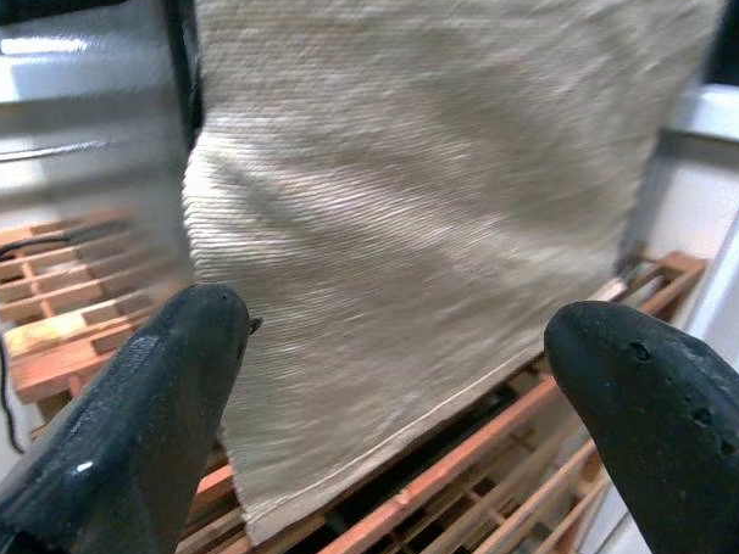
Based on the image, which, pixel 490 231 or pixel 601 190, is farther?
pixel 601 190

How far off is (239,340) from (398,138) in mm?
89

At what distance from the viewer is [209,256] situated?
142 millimetres

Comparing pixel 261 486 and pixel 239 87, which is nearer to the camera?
pixel 239 87

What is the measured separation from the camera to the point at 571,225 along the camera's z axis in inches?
10.42

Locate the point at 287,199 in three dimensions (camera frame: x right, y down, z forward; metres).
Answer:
(-0.024, -0.023, 0.144)

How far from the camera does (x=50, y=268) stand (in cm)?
42.1

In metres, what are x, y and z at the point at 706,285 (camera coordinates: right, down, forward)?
(0.358, 0.009, 0.520)

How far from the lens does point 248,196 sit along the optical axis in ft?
0.458

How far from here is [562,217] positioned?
253 mm

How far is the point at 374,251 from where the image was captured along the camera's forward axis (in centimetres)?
17.1

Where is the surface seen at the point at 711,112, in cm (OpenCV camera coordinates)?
(32.5, -15.6, 46.3)

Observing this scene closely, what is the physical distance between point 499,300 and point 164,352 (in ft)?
0.659

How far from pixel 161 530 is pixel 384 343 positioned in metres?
0.140

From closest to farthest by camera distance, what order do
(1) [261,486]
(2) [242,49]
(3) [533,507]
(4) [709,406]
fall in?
(4) [709,406]
(2) [242,49]
(1) [261,486]
(3) [533,507]

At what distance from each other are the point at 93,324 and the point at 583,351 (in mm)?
341

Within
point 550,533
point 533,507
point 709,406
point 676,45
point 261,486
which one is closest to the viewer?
point 709,406

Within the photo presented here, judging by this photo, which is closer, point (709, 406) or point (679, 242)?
point (709, 406)

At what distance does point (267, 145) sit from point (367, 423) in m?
0.136

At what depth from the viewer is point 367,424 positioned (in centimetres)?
22.1

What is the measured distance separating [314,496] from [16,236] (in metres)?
0.427

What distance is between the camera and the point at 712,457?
0.201 feet

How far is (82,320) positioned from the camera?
0.338 metres
